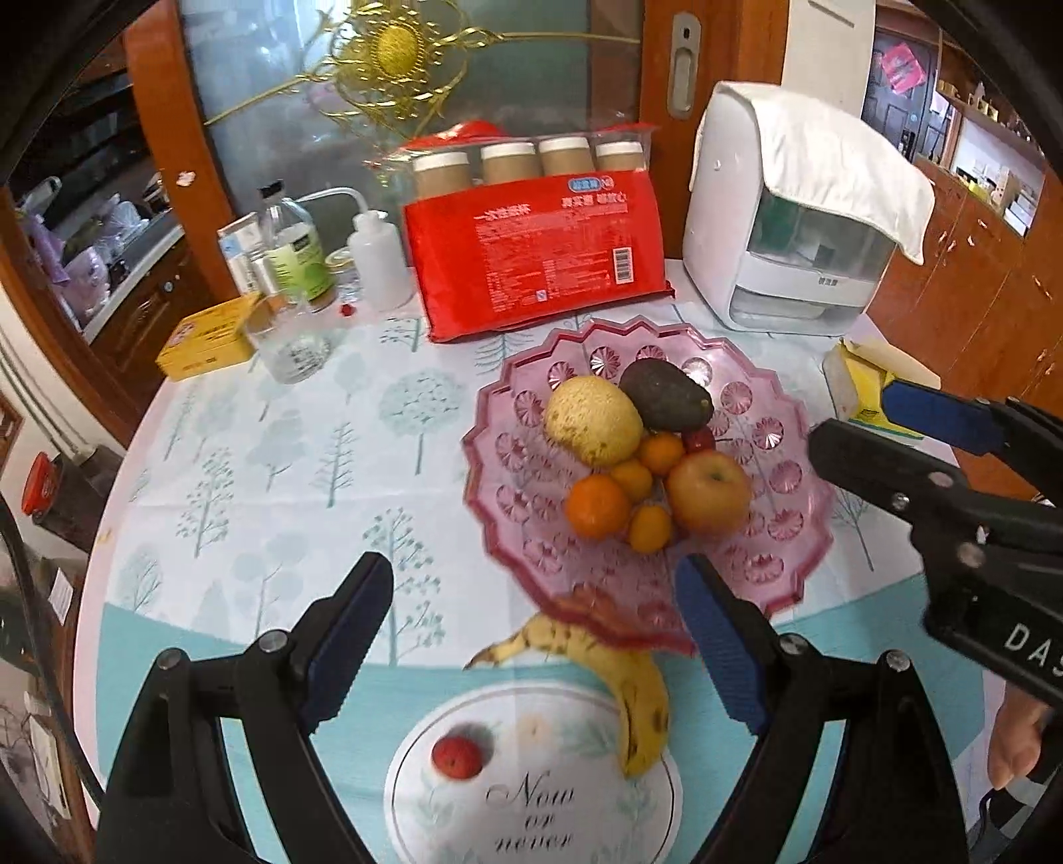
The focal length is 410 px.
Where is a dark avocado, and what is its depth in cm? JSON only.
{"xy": [665, 395], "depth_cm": 29.6}
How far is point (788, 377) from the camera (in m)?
0.397
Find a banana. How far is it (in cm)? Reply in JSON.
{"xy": [630, 671], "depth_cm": 22.4}
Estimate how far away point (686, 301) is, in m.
0.472
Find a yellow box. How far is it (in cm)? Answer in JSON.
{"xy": [212, 335], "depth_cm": 41.8}
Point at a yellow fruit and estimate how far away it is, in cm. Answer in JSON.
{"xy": [590, 419], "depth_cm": 27.6}
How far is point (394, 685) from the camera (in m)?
0.246
